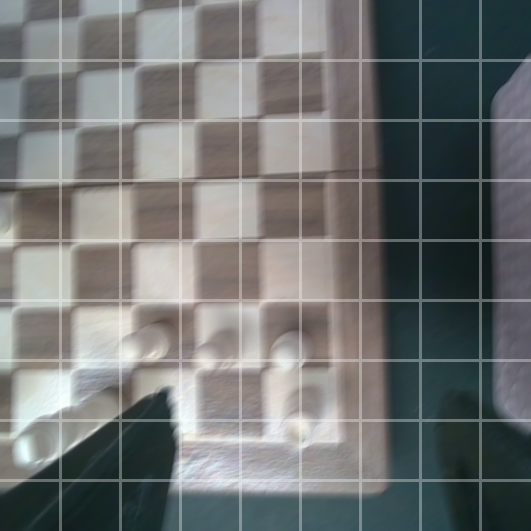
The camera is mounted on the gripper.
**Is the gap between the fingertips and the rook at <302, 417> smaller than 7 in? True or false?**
True

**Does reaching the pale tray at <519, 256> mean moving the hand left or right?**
right

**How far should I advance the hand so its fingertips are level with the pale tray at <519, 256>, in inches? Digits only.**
3.8

